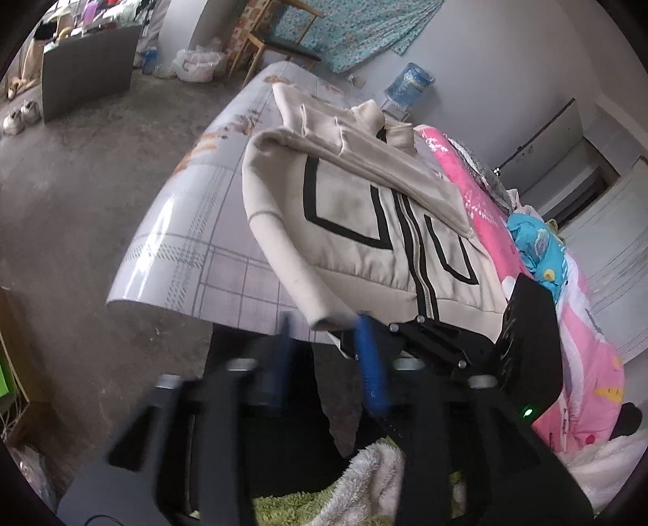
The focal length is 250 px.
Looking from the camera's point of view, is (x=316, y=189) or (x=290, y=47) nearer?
(x=316, y=189)

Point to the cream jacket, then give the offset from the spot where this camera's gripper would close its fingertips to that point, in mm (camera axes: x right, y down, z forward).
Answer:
[365, 219], offset (49, -84, 177)

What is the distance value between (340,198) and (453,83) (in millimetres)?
2268

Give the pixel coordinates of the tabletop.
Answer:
[190,251]

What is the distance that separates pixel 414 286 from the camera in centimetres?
28.2

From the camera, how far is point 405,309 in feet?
0.85

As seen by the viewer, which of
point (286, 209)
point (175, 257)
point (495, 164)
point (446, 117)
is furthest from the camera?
point (495, 164)

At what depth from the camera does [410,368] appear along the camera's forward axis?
0.252 feet

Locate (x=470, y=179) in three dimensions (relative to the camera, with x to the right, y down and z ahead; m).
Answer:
(0.494, -0.271, 0.724)

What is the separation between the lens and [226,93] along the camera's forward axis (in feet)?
3.86

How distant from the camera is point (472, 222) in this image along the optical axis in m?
0.59

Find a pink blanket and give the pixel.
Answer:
(583, 324)

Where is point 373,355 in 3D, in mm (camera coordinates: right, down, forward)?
(17, 36, 86)

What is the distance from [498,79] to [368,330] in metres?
2.67

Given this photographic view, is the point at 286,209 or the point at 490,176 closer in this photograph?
the point at 286,209

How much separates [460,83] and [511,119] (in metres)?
0.73

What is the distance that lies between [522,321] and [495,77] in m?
2.60

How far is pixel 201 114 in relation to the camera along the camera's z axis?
0.98 m

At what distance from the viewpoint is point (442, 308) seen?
295 mm

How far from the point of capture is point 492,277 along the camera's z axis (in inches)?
16.39
